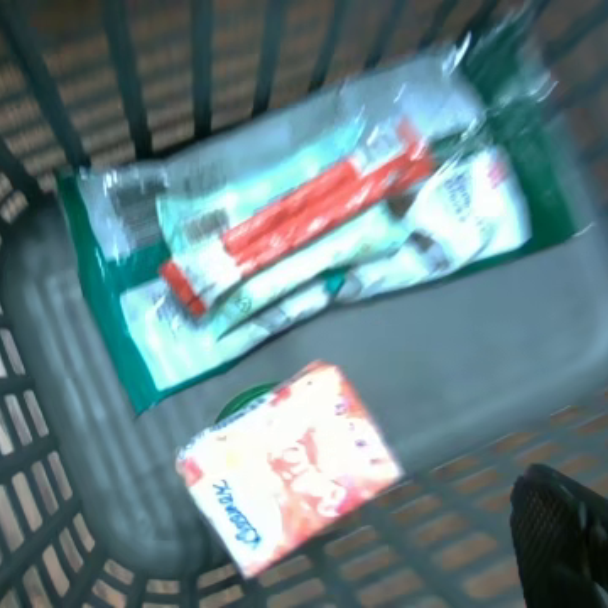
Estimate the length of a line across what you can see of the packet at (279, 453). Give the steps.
Actual size ≈ 5.3 cm
Opposite edges: (248, 406), (327, 526)
Size in the image = √((327 - 248)² + (526 - 406)²) = 144 px
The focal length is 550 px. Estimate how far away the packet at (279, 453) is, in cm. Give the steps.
Depth = focal length · actual size / size in the image = 550 · 5.3 / 144 = 20.2 cm
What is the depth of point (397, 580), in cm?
22.2
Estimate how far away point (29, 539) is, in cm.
22.3
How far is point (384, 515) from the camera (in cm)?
27.6
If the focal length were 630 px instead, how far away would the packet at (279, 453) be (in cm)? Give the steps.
Depth = focal length · actual size / size in the image = 630 · 5.3 / 144 = 23.2 cm
